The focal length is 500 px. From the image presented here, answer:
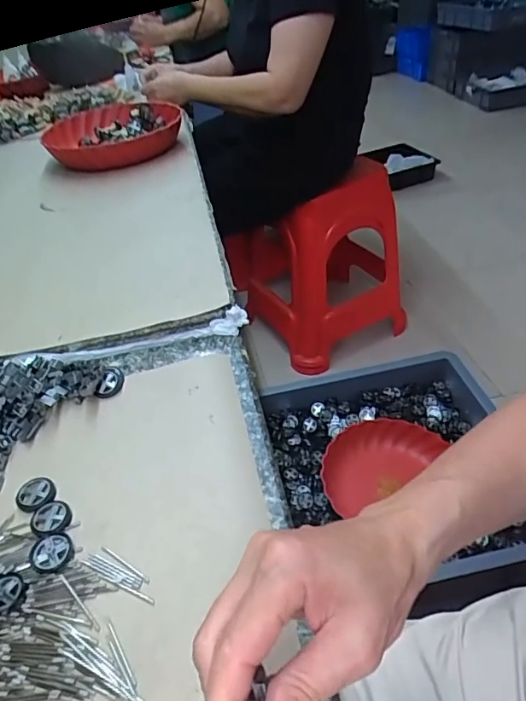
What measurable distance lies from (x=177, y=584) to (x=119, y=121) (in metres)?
0.843

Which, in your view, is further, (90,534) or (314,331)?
(314,331)

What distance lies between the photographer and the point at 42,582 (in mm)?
324

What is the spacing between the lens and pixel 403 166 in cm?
213.3

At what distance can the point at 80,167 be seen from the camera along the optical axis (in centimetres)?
80.5

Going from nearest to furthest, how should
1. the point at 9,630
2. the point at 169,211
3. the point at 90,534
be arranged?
the point at 9,630 < the point at 90,534 < the point at 169,211

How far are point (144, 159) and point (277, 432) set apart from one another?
0.522 metres

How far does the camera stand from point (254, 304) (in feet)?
5.107

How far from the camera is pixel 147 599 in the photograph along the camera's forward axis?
31.4cm

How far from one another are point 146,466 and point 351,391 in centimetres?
63.3

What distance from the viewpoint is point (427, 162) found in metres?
2.139

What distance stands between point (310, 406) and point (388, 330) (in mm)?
628

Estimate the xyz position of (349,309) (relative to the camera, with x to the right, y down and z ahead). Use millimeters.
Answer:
(231, -111, 1342)

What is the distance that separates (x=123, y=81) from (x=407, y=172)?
135.4cm

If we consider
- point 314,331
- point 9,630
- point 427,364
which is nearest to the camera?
point 9,630

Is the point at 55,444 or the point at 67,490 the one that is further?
the point at 55,444

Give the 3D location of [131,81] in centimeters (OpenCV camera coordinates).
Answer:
(-30.4, -62.2, 116.0)

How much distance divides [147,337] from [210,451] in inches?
6.16

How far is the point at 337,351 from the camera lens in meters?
1.446

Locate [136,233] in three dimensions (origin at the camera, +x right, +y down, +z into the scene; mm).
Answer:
(-176, -163, 698)

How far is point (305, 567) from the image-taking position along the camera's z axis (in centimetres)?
20.6

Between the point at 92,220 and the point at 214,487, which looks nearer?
the point at 214,487

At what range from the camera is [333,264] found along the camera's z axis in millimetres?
1653
